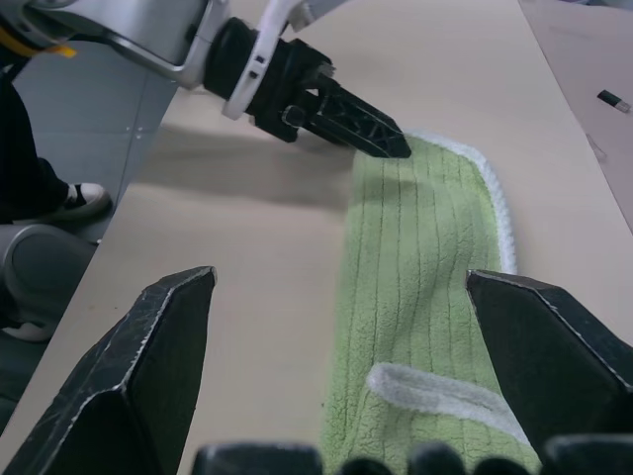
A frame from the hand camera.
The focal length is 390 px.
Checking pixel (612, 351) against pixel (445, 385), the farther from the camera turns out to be pixel (445, 385).
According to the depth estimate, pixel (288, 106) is 251 millimeters from the camera.
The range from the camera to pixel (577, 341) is 64 millimeters.
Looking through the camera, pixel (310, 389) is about 203 millimeters away.
